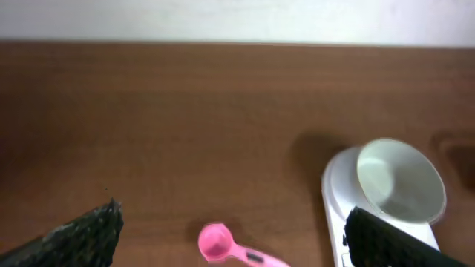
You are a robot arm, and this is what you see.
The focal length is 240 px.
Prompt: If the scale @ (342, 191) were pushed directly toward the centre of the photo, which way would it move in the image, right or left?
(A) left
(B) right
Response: A

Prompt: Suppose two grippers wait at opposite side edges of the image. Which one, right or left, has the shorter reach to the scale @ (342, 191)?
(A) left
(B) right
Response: B

